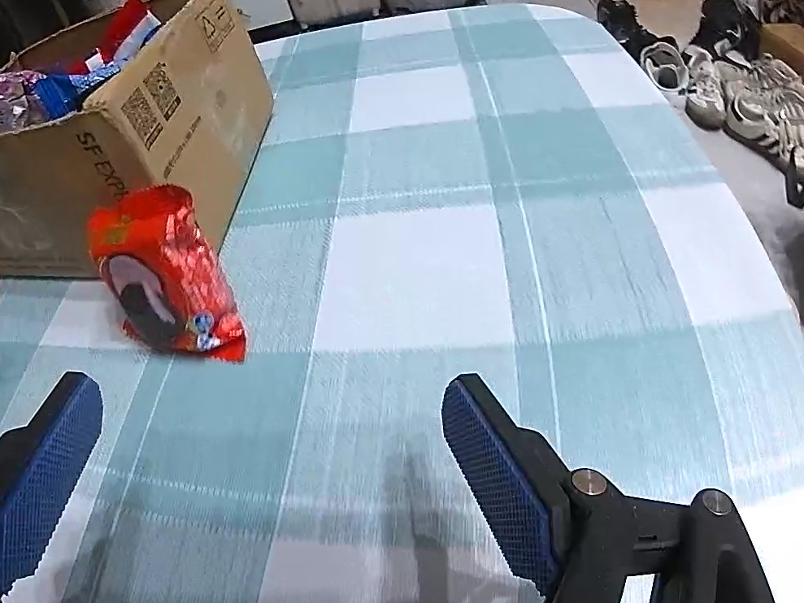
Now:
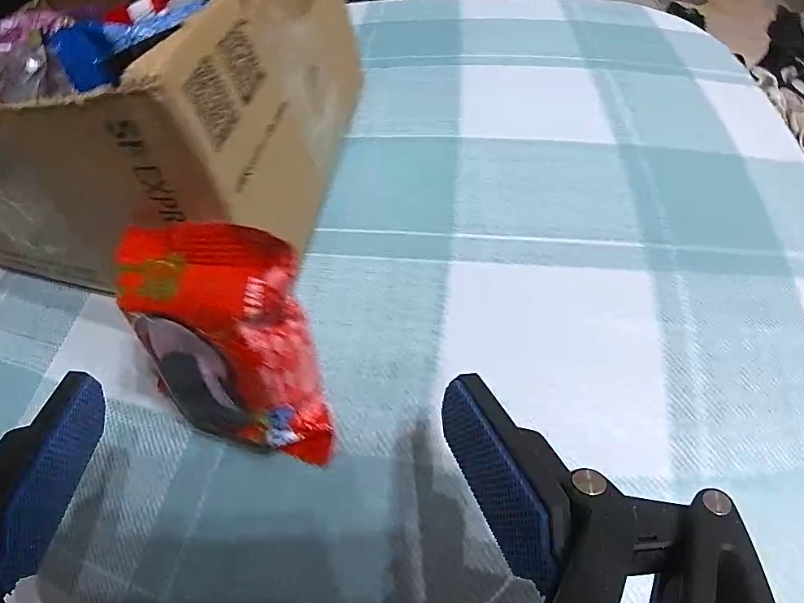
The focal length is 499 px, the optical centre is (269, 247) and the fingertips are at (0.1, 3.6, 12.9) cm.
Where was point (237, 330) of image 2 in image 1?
[163, 252]
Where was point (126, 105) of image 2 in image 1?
[87, 121]
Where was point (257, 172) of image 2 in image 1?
[178, 164]
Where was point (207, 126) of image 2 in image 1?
[140, 133]
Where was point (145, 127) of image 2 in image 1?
[100, 135]
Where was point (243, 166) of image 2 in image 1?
[168, 160]
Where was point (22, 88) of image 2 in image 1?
[12, 125]
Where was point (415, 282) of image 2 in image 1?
[308, 236]
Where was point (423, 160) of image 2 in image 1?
[319, 153]
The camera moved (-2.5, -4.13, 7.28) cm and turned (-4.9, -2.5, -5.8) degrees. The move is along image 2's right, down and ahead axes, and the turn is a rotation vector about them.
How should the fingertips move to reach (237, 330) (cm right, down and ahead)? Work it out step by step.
Same point in image 1: (163, 252)
Lens distortion: small
Corrected for the turn = (163, 252) rotated by (4.9, 2.5, 5.8) degrees = (187, 200)
Parallax in y = 200 - 330 = -130 px
Pixels from centre = 200 - 247 = -47 px
Depth = (focal length · move down - pixels from centre · move ahead) / parallax = (499 · (-4.13) - (-47) · 7.28) / (-130) = (-2060.87 - (-342.16)) / (-130) = -1718.71 / (-130) = 13.2 cm
Right of the camera = (x - centre x) · depth / focal length = (237 - 269) · 13.2 / 499 = -0.8 cm
Down from the camera = (y - centre y) · depth / focal length = (330 - 247) · 13.2 / 499 = 2.2 cm
From the fingertips = (right, down, depth) - fingertips = (-0.8, 2.2, 13.2) - (0.1, 3.6, 12.9) = (-0.9, -1.4, 0.3) cm
Between the fingers? maybe
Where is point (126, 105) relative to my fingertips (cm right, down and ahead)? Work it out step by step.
Same point in image 1: (87, 121)
Lens distortion: too large to triangulate
Depth by eye ≈ 13.8 cm
Right of the camera ≈ -4.2 cm
Down from the camera ≈ -4.2 cm
From the fingertips = (right, down, depth) - fingertips = (-4.2, -4.2, 13.8) - (0.1, 3.6, 12.9) = (-4.3, -7.8, 0.9) cm
Between the fingers? no
